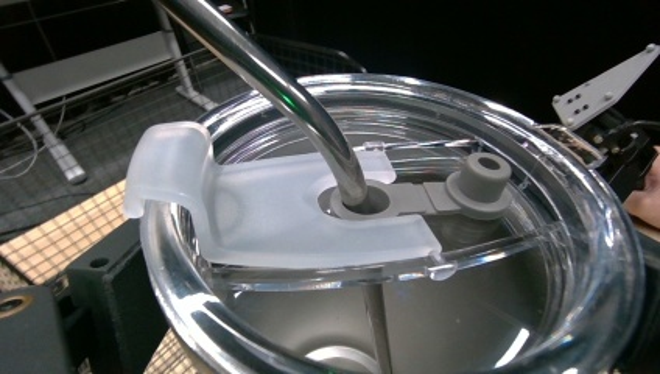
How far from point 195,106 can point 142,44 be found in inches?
15.73

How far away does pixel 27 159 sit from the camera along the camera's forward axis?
63.94 inches

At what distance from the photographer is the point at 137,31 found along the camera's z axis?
1741 mm

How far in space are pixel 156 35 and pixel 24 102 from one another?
0.682m

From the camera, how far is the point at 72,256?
0.372 m

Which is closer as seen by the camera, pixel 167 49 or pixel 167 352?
pixel 167 352

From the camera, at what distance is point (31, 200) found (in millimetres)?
1403

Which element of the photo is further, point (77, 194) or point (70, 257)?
point (77, 194)

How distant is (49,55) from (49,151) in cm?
46.1

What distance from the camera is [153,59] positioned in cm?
183.3

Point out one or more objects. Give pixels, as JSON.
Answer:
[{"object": "bent metal straw", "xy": [268, 74]}, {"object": "clear lid", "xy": [403, 257]}]

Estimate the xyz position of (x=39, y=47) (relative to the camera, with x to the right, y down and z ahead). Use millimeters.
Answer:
(-1312, -630, 1515)

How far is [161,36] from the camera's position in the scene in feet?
5.934

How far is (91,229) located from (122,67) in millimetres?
1713

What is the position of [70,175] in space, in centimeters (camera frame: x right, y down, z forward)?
(-113.4, -5.2, 146.4)

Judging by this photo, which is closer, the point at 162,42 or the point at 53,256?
the point at 53,256

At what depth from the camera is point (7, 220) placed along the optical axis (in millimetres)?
1322

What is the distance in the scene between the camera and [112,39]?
1684mm
